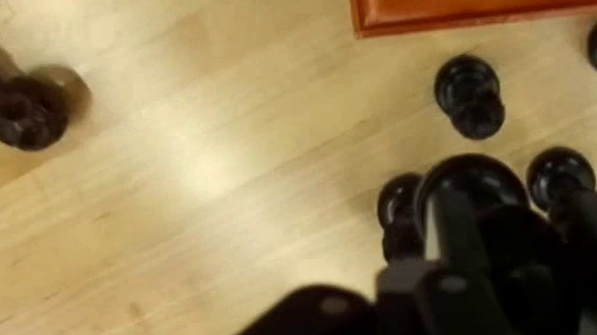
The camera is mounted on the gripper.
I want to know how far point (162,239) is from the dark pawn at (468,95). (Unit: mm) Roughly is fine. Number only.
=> 170
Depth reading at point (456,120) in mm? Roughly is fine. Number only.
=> 311
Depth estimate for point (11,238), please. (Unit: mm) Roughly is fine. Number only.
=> 408
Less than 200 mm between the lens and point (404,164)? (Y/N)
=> N
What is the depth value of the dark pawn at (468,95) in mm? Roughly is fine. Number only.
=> 314
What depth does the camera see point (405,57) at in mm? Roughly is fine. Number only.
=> 354
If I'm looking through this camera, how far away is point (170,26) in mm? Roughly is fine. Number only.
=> 364
